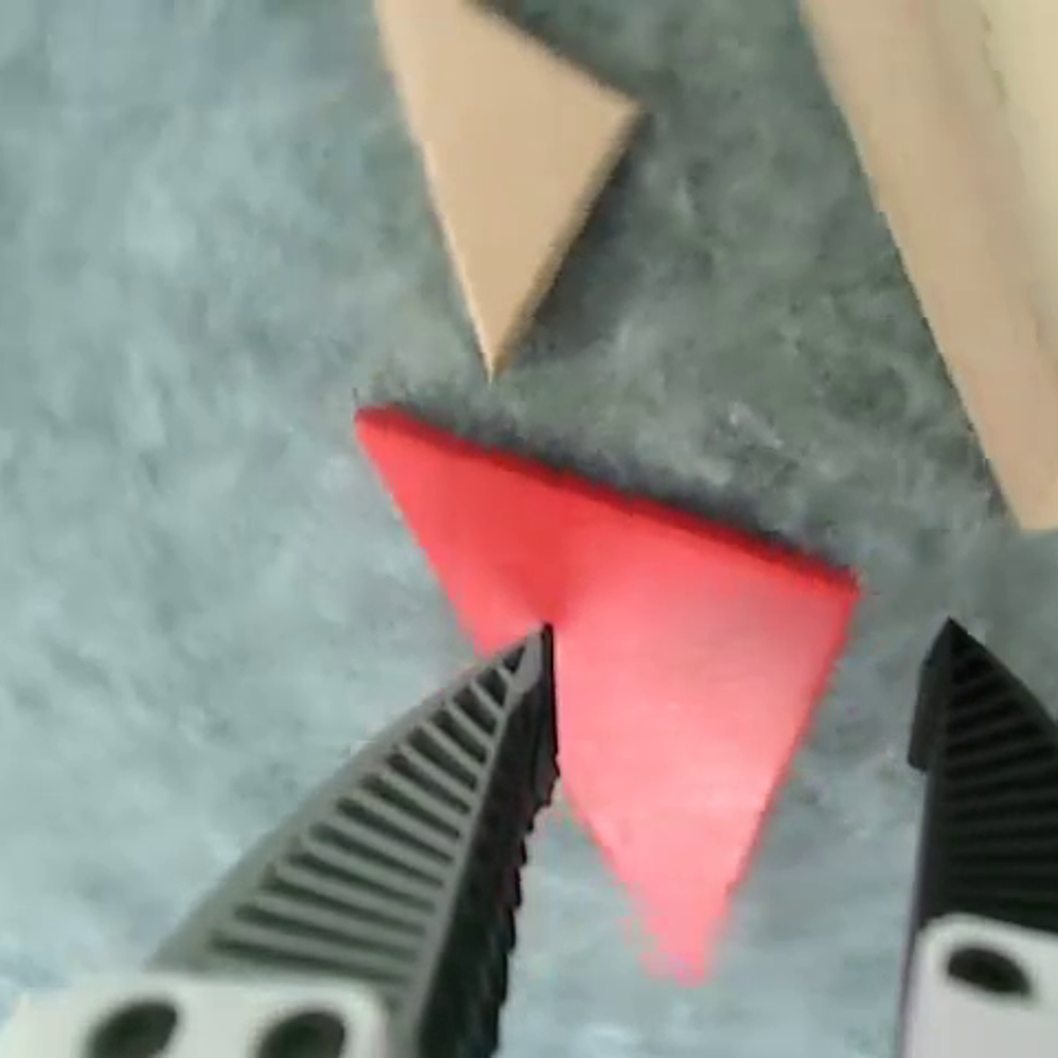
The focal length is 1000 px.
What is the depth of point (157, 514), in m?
0.140
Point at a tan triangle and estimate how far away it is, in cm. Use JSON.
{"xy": [503, 144], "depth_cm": 11.3}
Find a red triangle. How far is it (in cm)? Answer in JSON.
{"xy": [649, 664], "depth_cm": 13.9}
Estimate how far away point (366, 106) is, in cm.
11.7
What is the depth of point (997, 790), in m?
0.095
